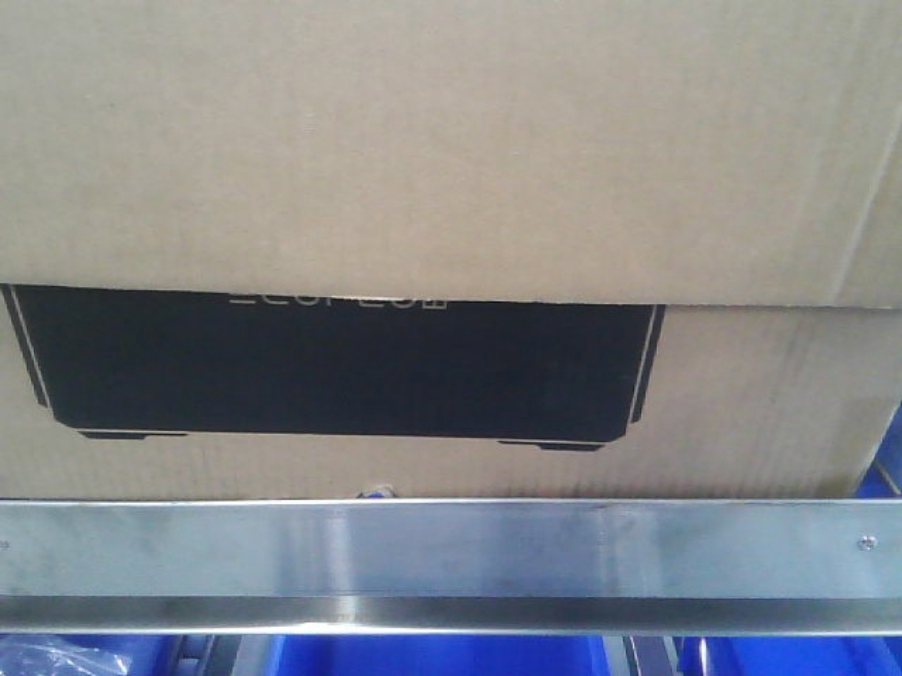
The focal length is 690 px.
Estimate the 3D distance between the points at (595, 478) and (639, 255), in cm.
11.6
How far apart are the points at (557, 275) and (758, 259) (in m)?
0.073
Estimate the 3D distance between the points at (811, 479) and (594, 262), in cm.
16.2
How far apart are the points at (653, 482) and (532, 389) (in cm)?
7.8
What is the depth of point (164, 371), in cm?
28.3
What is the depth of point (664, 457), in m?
0.307
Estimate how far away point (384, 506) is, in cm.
31.7
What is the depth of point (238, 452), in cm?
30.5
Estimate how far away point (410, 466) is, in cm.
31.1
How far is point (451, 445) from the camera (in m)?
0.305
